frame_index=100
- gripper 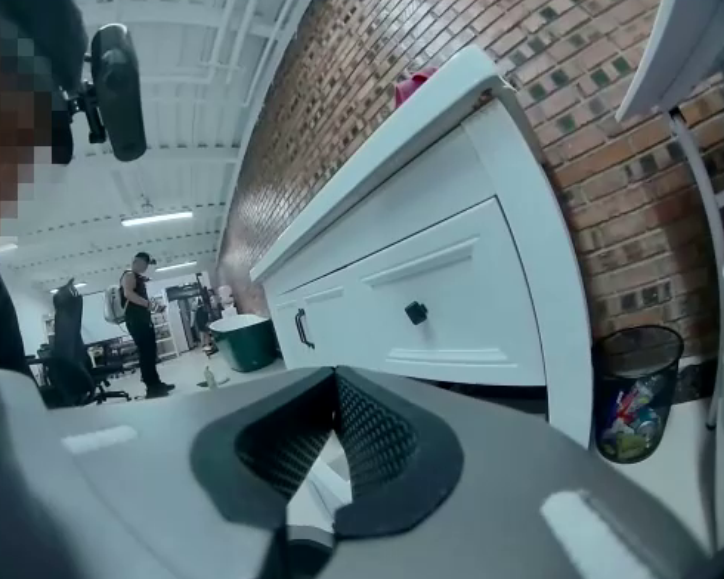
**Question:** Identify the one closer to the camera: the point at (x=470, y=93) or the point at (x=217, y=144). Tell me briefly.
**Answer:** The point at (x=470, y=93), it seems.

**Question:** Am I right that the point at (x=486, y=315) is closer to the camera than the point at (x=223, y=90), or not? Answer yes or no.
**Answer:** Yes.

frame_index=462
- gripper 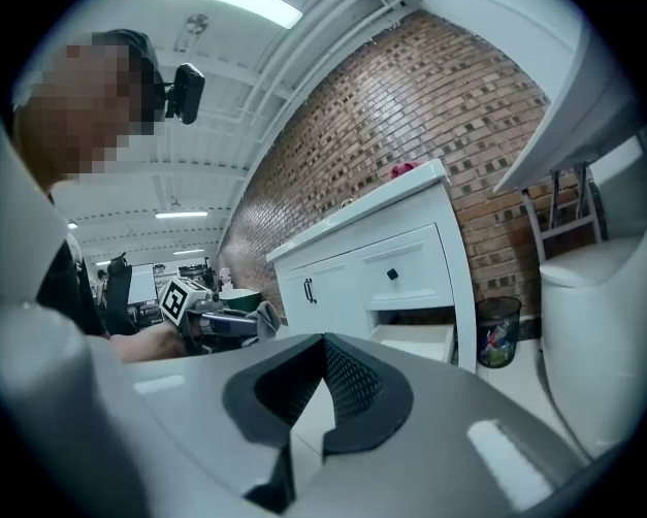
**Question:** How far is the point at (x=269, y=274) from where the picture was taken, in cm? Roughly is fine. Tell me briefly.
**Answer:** Maybe 216 cm.

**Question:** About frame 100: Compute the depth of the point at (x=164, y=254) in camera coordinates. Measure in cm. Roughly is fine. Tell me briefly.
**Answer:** Estimated at 356 cm.

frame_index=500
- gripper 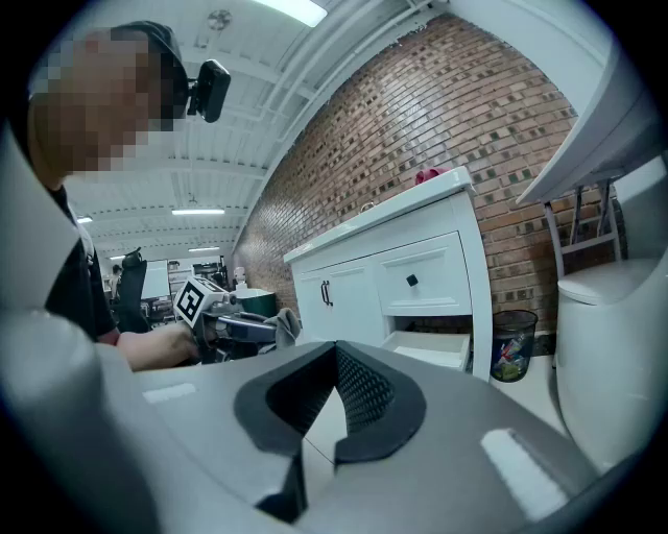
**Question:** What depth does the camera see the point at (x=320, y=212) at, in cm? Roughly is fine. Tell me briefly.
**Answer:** Maybe 146 cm.

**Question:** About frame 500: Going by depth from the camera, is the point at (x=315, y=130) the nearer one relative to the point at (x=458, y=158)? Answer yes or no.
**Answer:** No.

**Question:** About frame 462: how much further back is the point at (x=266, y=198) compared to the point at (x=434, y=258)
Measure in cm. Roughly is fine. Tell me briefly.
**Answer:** About 165 cm further away.

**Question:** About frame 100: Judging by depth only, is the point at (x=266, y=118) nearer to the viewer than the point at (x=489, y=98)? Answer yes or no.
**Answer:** No.

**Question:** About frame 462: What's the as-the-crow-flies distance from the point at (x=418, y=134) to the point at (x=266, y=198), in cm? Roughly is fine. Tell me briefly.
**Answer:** Approximately 189 cm.

